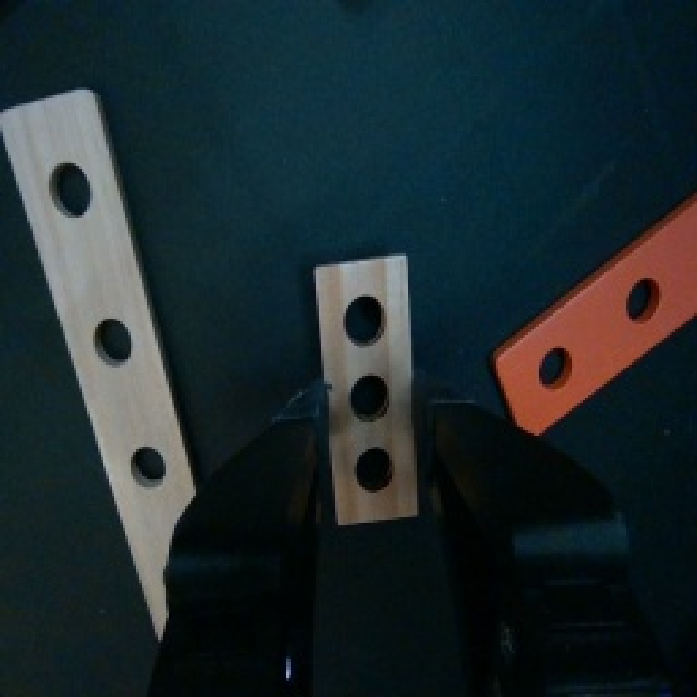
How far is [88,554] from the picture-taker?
146mm

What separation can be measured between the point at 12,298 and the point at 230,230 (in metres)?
0.069

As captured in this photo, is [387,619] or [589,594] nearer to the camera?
[589,594]

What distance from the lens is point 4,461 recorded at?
0.138 m

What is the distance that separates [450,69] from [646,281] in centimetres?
8.7

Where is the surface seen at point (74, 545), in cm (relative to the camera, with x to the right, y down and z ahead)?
(-9.5, 5.1, 14.5)

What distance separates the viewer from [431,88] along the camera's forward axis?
12.9cm

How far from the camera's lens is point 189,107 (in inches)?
4.90

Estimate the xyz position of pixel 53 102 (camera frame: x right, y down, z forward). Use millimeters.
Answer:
(-82, -51, 117)

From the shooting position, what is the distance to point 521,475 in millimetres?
81

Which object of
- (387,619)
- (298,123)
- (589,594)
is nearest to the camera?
(589,594)

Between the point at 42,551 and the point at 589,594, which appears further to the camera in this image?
the point at 42,551

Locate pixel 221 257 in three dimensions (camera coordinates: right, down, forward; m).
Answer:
(-0.040, -0.021, 0.133)

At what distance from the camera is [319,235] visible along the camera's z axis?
0.440 feet

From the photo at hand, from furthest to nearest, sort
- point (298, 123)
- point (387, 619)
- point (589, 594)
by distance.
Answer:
1. point (387, 619)
2. point (298, 123)
3. point (589, 594)

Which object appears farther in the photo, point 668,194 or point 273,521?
point 668,194

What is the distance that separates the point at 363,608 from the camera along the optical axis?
0.158m

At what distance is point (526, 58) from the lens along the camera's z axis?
0.130 metres

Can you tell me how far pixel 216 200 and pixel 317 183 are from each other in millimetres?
31

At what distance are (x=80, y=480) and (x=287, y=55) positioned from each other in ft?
0.400

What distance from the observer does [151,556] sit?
0.143m

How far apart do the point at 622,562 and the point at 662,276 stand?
4.10 inches
